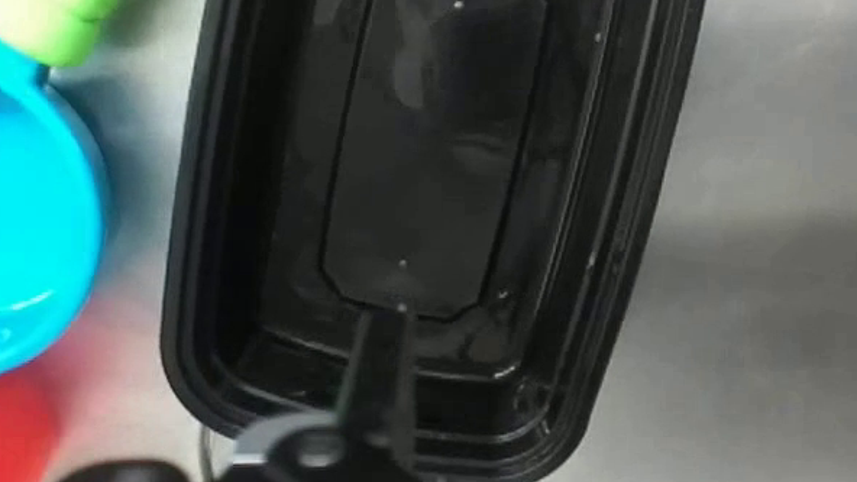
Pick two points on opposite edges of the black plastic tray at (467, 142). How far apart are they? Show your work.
Actual span ≈ 15.7 cm
Edge pixels: (194, 80), (658, 186)
Apparent span = sqrt((658 - 194)^2 + (186 - 80)^2) = 476 px
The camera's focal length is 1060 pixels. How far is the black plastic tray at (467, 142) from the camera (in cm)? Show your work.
Depth = focal length * actual span / apparent span = 1060 * 15.7 / 476 = 35.0 cm
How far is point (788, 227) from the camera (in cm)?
41.6
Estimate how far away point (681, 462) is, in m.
0.438
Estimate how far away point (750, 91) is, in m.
0.400
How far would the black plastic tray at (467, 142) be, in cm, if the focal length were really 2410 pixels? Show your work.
Depth = focal length * actual span / apparent span = 2410 * 15.7 / 476 = 79.5 cm
